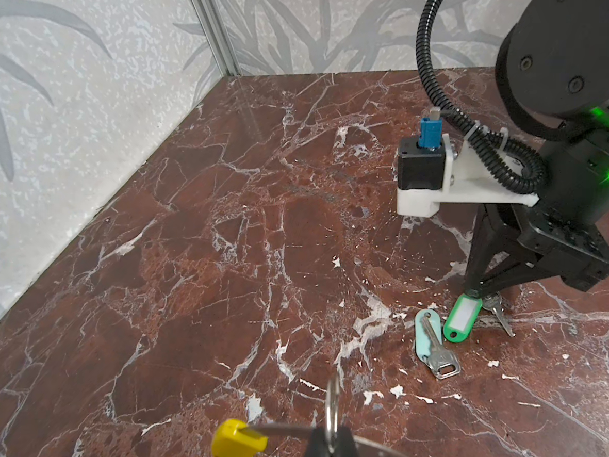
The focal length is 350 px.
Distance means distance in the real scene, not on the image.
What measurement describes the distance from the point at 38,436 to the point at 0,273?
247 millimetres

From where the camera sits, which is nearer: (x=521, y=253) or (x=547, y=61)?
(x=547, y=61)

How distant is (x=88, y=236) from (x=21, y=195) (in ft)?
0.307

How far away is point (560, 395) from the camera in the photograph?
0.789ft

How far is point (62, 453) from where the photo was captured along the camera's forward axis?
0.321 meters

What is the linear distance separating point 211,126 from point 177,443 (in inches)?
19.41

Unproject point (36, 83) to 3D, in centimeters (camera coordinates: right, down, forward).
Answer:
(-36.2, -18.3, 52.0)

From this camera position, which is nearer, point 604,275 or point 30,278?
point 604,275

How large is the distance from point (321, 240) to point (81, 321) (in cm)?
29.1

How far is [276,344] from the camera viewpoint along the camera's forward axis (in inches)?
13.12

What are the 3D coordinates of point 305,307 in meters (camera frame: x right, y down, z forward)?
(0.002, 0.076, 0.352)

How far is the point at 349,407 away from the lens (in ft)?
0.909

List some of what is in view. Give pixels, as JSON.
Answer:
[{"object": "keyring", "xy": [439, 356]}]

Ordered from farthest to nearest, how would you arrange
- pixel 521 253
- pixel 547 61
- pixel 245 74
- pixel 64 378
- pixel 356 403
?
1. pixel 245 74
2. pixel 64 378
3. pixel 356 403
4. pixel 521 253
5. pixel 547 61

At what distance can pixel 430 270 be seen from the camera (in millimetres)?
341

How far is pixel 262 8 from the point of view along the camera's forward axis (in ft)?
2.379

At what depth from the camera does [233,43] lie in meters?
0.797

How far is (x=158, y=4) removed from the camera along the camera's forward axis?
0.676 metres
